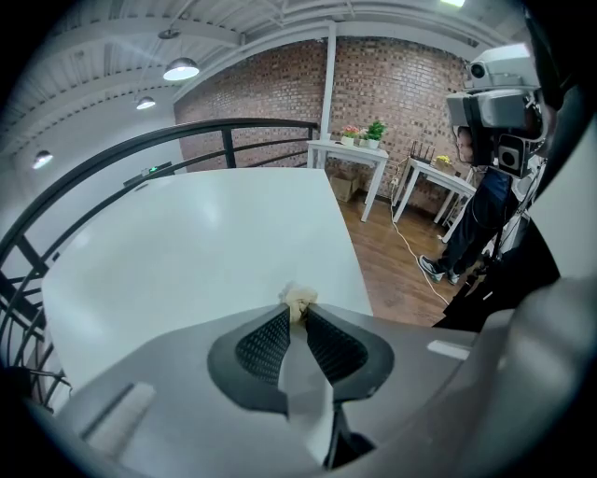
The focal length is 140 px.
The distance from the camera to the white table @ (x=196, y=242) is 7.1 in.
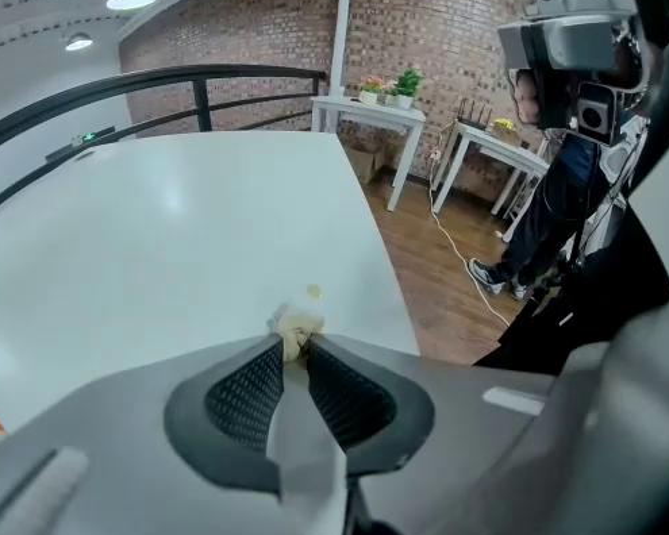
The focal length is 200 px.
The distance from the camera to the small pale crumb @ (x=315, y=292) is 6.0 in.
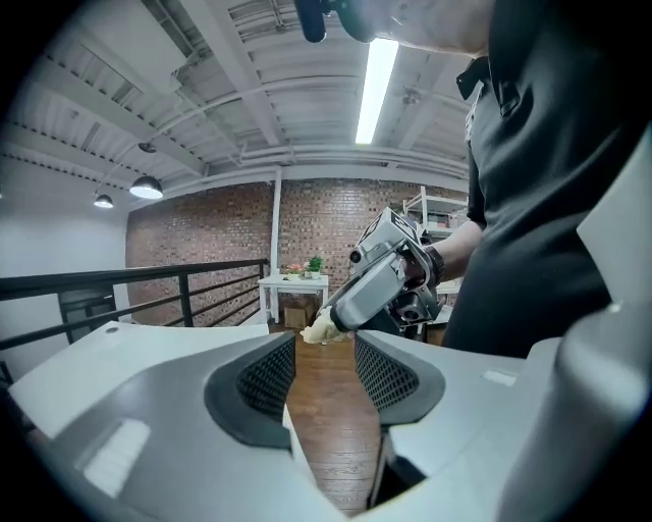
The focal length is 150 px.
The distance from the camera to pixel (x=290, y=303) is 100.6 in.
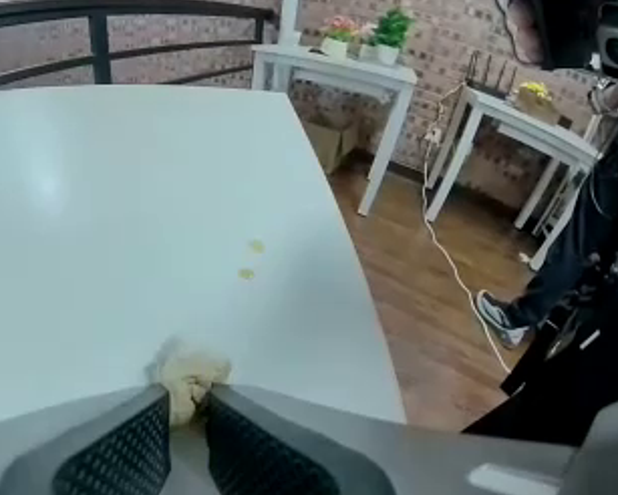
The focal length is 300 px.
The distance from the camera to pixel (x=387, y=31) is 54.8 in.
